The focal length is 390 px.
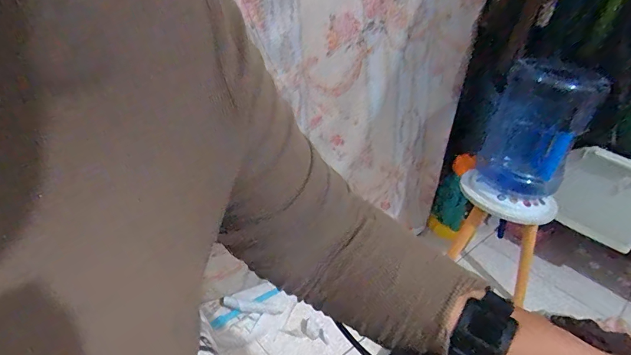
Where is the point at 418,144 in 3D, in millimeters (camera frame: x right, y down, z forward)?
(296, -95, 1125)

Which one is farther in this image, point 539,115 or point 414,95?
point 414,95

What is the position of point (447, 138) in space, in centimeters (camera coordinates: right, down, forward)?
(36.7, -10.7, 109.0)

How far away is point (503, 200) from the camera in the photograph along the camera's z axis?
0.904m

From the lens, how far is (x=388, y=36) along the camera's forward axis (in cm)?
83.8

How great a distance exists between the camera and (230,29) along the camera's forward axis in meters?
0.227

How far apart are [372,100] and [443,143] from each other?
309 millimetres

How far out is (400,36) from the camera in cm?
83.3

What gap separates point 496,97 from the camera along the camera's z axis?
2.963 feet

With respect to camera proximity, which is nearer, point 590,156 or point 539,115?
point 539,115

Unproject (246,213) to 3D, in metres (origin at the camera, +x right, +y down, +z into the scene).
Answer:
(-0.047, 0.024, 0.269)

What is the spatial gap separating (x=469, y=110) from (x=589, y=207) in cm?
41.4

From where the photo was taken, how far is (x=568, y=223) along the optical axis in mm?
1102

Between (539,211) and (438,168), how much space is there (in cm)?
30.4

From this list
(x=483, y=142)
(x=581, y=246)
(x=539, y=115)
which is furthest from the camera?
(x=581, y=246)

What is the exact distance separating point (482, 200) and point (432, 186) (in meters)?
0.239

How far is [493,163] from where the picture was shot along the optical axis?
0.997 meters

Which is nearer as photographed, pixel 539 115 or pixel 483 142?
pixel 539 115

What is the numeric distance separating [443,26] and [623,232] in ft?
2.275

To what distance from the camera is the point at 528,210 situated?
907 millimetres

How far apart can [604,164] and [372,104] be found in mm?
599

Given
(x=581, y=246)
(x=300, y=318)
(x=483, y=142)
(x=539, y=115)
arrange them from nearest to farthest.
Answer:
(x=539, y=115) → (x=300, y=318) → (x=483, y=142) → (x=581, y=246)

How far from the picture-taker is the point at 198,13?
0.214 meters
